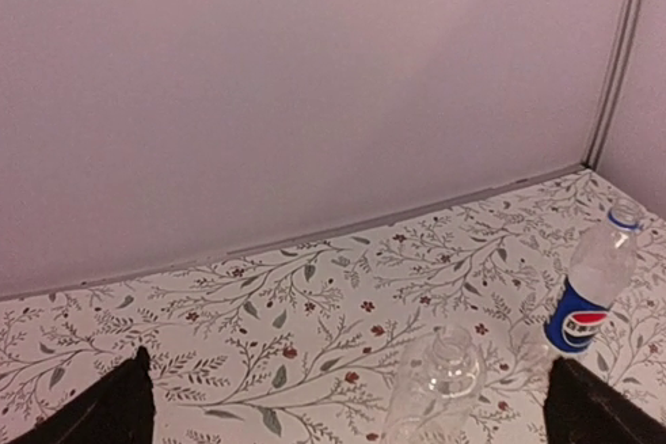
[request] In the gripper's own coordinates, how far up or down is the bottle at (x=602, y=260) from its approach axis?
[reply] 6.0 inches down
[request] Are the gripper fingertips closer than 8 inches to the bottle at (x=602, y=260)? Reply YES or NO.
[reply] NO
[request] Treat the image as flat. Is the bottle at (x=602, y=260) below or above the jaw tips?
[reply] above
